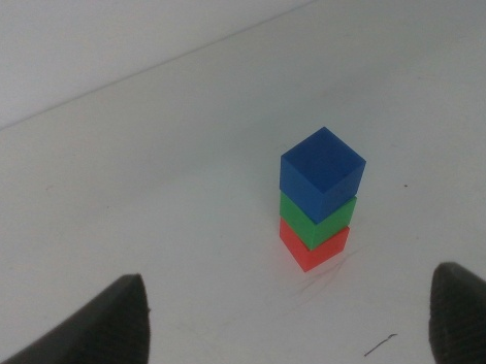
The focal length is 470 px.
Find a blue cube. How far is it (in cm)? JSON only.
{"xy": [323, 166], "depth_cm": 36.9}
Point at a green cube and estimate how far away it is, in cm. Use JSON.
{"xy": [314, 233], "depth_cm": 41.5}
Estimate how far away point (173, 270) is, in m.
0.49
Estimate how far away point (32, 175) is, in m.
0.56
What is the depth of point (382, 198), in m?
0.54
